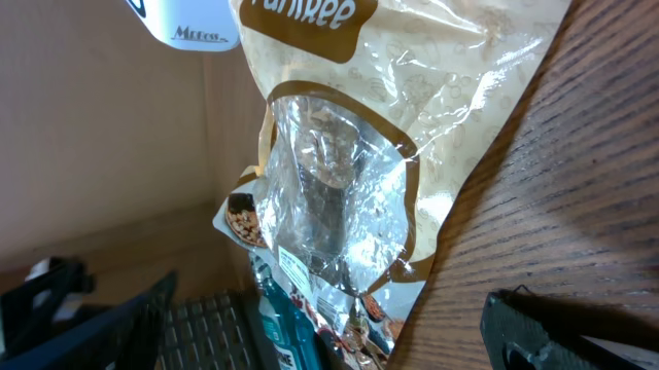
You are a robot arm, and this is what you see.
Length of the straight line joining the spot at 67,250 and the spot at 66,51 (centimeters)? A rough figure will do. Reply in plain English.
The distance separating the spot at 67,250 and the spot at 66,51 is roughly 67 cm.

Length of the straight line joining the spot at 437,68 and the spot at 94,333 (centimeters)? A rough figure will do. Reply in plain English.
The distance separating the spot at 437,68 and the spot at 94,333 is roughly 10 cm.

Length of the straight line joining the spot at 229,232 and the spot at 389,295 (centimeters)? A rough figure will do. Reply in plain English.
The distance separating the spot at 229,232 and the spot at 389,295 is roughly 13 cm.

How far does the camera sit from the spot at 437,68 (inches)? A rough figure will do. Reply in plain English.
The spot at 437,68 sits 3 in from the camera.

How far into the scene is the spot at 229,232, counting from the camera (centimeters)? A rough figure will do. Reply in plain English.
From the viewpoint of this photo, the spot at 229,232 is 23 cm away.

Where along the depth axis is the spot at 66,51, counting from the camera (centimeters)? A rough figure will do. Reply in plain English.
Along the camera's viewing axis, the spot at 66,51 is 39 cm out.

